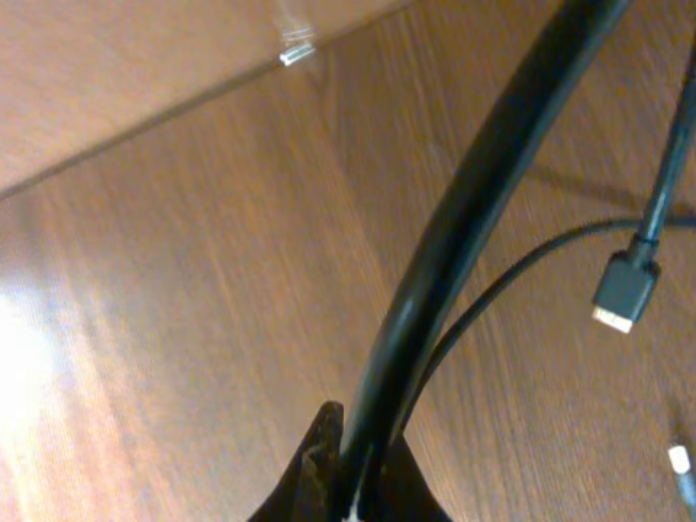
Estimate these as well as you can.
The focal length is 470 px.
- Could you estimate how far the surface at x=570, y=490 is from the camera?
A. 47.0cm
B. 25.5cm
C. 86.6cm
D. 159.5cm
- B.
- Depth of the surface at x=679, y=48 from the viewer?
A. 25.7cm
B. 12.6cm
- A.
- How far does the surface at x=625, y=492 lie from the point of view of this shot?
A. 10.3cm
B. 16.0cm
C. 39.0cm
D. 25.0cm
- D.
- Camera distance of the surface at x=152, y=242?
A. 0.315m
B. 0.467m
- A.
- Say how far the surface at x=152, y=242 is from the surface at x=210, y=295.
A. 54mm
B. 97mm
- A.
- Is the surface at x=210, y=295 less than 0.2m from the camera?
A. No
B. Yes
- A.
